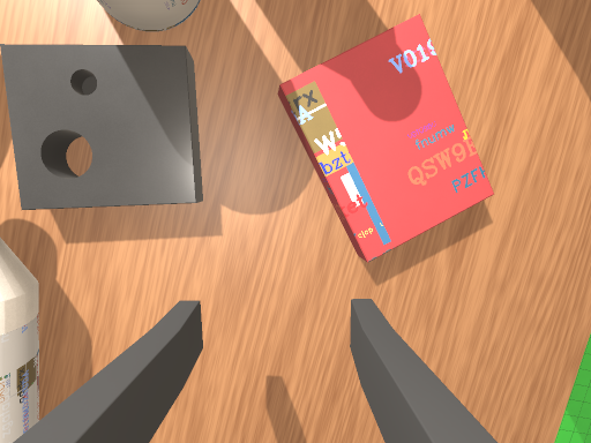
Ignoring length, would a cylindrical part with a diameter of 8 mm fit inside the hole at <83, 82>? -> Yes.
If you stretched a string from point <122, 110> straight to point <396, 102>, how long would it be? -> 156 mm.
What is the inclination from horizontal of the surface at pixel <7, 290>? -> 76 deg.
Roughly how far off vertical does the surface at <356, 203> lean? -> 90 deg.
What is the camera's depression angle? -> 81 deg.
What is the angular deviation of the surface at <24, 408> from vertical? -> 4 deg.
